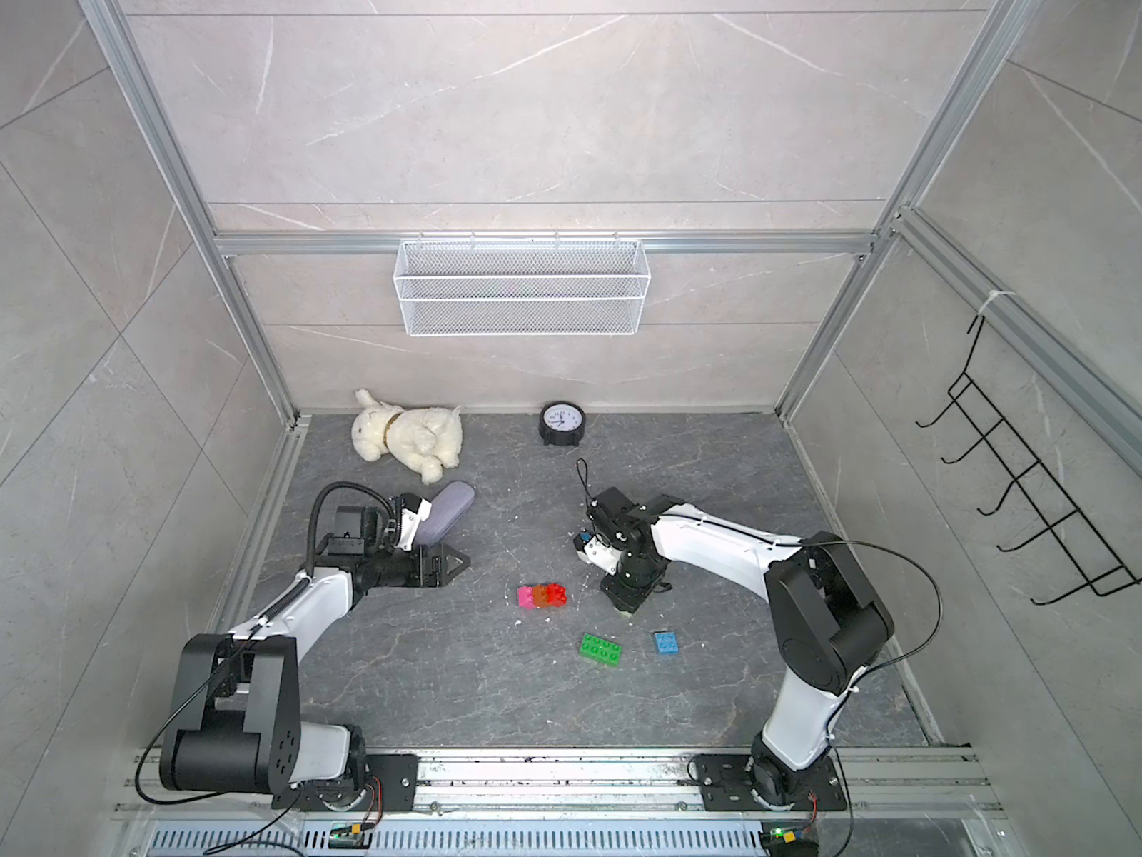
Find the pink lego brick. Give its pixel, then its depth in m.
(524, 597), 0.903 m
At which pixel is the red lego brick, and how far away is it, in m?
(556, 595), 0.908 m
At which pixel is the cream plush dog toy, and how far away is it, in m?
(426, 440), 1.032 m
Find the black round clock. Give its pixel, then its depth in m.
(562, 423), 1.174 m
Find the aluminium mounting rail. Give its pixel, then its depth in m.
(475, 803), 0.744 m
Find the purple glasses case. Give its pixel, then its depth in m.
(449, 500), 1.037 m
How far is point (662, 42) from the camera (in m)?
0.720
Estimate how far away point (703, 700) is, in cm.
82.8
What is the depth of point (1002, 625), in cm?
72.6
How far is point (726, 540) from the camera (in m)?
0.583
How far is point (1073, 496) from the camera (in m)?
0.635
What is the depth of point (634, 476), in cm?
111.0
